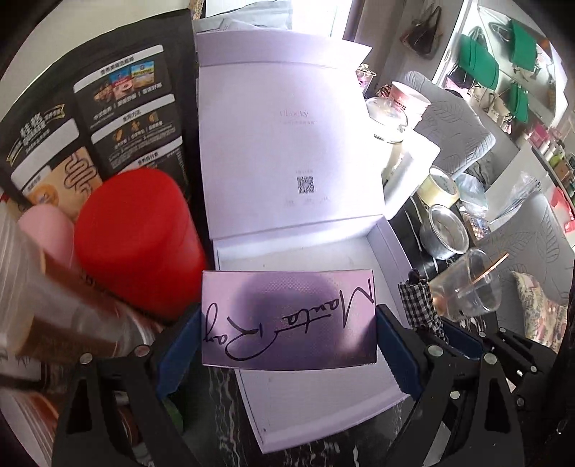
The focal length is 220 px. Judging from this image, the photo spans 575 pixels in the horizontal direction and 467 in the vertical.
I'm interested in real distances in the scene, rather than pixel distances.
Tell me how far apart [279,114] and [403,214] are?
0.930ft

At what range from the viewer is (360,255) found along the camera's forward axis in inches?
12.01

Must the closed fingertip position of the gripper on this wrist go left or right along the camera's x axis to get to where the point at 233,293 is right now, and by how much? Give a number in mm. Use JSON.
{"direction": "left", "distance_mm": 26}

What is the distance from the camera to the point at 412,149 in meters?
0.26

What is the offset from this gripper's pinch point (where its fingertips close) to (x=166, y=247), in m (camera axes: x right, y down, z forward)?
(-0.080, -0.032, 0.002)

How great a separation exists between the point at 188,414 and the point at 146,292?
0.534 ft

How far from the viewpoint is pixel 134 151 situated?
0.530ft

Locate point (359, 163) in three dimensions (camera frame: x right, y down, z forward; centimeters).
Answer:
(9.3, -10.2, 25.9)

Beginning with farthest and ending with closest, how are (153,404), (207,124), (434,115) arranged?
(434,115) > (207,124) > (153,404)

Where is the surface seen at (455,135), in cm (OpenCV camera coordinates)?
(48.2, -30.9, 43.5)

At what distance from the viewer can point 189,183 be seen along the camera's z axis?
0.24 m

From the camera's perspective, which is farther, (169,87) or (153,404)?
(169,87)

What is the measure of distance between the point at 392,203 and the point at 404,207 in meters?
0.08

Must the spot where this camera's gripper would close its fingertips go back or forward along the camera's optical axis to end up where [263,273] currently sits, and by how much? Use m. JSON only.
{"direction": "back", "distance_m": 0.024}

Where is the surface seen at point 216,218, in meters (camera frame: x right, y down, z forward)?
(-0.074, -0.026, 0.223)

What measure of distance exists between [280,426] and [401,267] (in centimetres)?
24.4

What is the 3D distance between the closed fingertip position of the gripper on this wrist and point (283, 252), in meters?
0.16

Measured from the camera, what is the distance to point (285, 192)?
238 mm

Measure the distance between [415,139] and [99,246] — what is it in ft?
1.57

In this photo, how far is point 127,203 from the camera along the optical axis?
12.5cm

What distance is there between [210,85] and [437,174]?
479 mm

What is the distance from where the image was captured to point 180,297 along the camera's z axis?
0.593ft

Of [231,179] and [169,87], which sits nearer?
[169,87]

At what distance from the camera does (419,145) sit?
0.34 metres

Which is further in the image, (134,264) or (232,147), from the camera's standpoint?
(232,147)

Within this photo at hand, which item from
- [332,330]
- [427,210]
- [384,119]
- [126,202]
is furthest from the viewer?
[427,210]

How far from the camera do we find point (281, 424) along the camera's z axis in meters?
0.18
